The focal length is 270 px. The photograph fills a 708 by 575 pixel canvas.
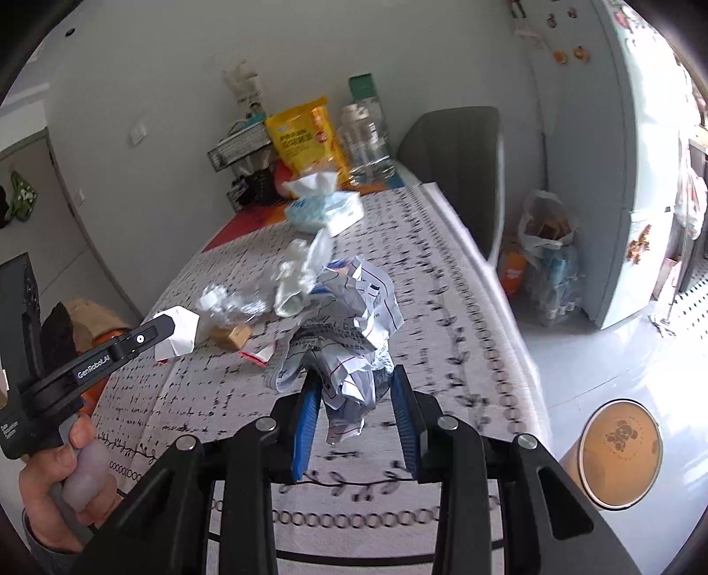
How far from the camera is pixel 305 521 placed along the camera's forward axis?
0.480 feet

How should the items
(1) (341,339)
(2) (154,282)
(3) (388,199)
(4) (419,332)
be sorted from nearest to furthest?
1. (1) (341,339)
2. (4) (419,332)
3. (3) (388,199)
4. (2) (154,282)

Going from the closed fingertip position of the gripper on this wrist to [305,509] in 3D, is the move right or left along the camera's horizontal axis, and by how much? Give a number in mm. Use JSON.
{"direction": "left", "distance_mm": 36}

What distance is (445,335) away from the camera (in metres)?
0.244

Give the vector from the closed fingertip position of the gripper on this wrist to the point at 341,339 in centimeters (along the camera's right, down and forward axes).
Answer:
(-0.6, -2.1, -1.5)

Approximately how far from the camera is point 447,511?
1.68 inches

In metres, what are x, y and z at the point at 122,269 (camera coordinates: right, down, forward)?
(-1.515, -0.225, 1.284)

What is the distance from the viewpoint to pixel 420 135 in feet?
2.882

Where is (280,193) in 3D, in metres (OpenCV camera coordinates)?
(-0.248, -0.370, 0.839)

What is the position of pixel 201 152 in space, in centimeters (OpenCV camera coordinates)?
(-67.9, -67.5, 93.1)

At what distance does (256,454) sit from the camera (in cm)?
6.0

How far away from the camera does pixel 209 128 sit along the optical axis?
868 mm

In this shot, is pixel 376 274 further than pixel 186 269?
No

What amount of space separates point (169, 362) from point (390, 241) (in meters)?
0.393

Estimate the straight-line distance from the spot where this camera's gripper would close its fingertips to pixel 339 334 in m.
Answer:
0.029

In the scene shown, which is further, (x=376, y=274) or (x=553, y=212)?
(x=553, y=212)

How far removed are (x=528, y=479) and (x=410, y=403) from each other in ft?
0.154

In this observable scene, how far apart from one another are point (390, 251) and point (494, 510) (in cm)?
34.3

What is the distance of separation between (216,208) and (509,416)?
1.319m

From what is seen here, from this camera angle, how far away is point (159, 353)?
0.610 ft

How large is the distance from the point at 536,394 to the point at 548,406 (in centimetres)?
85.0

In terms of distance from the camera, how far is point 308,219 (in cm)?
49.5

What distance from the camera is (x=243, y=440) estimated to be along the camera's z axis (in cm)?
6.4

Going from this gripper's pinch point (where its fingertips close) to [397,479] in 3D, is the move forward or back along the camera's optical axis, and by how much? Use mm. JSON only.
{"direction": "forward", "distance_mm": 29}

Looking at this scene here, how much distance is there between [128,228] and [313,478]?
1.689 meters

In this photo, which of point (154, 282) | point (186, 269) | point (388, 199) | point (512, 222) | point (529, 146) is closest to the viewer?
point (388, 199)

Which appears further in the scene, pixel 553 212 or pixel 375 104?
pixel 553 212
